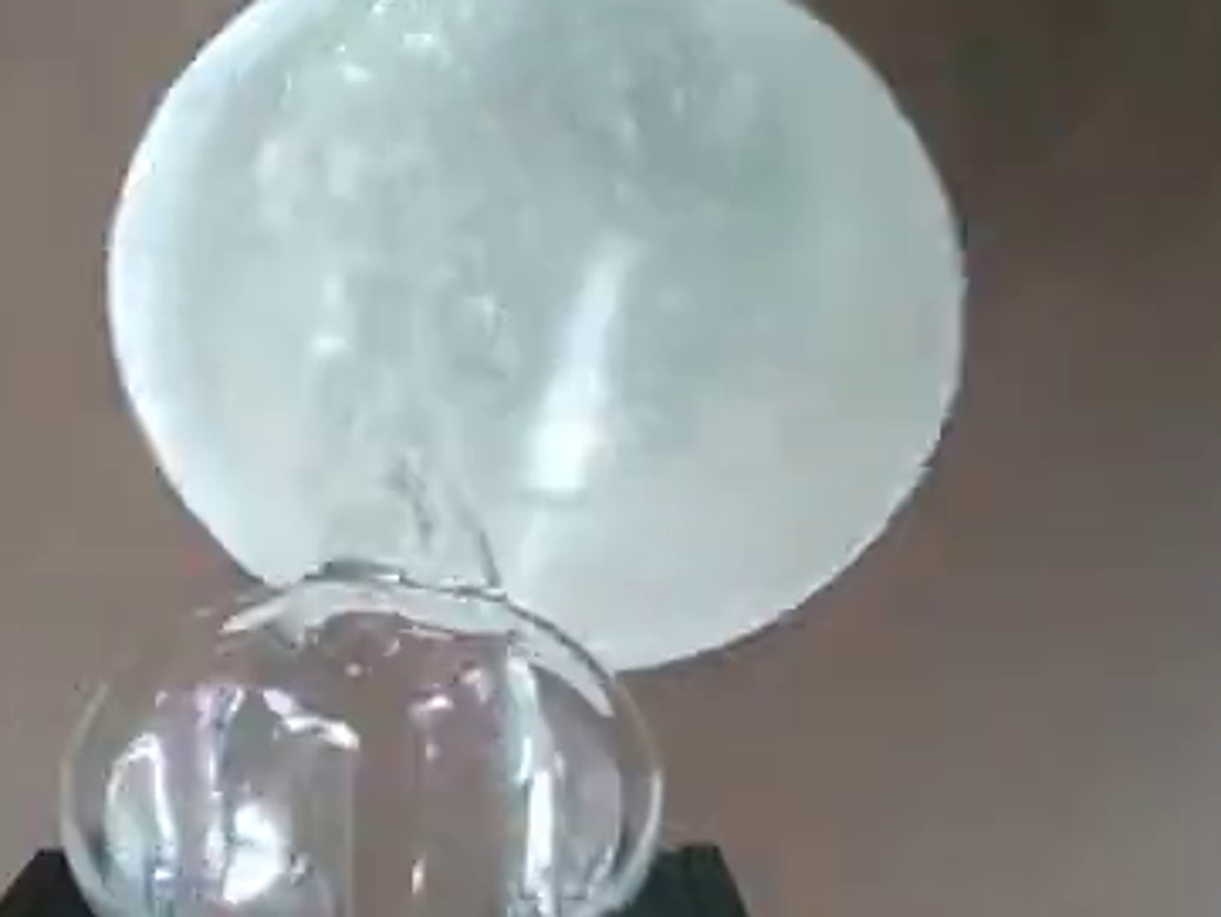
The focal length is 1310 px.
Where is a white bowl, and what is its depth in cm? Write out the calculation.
Pixel: (525, 228)
Opposite edges: (130, 173), (954, 379)
Apparent span = sqrt((954 - 130)^2 + (379 - 173)^2) = 849 px
Actual span ≈ 11.4 cm
Distance from the camera = focal length * actual span / apparent span = 1310 * 11.4 / 849 = 17.6 cm
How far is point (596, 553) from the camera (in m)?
0.209
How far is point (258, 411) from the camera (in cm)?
20.4
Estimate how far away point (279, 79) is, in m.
0.173
